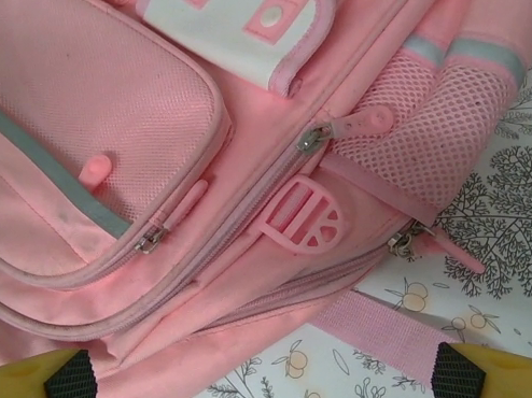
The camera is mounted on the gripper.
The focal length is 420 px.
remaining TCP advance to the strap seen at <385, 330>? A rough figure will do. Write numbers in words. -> Nine centimetres
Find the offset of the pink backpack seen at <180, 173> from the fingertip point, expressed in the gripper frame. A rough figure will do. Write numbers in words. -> Four centimetres to the left, zero centimetres up, eleven centimetres forward
